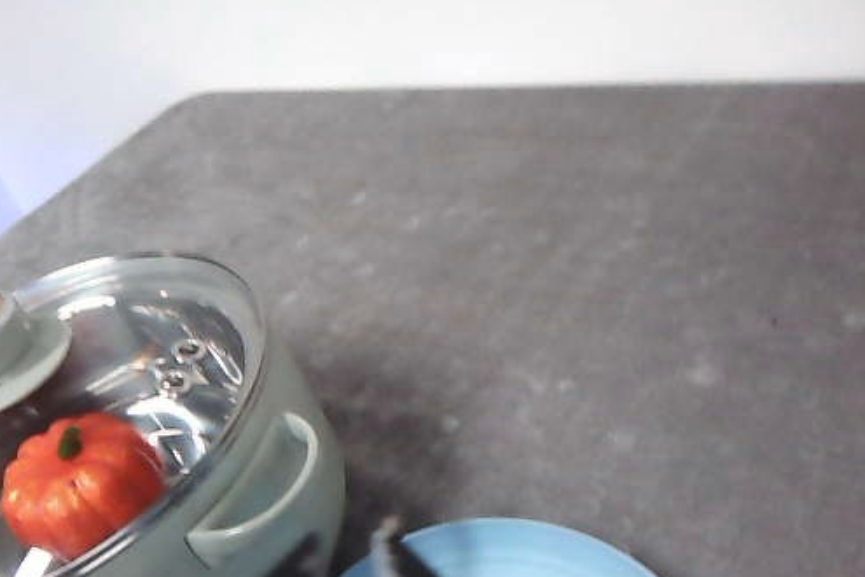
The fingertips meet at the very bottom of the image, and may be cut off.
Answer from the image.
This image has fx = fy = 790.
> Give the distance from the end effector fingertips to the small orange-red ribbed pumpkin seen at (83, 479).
293 mm away.
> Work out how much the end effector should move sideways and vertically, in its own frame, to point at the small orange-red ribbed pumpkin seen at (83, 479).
The gripper should go 133 mm to the left and 107 mm down.
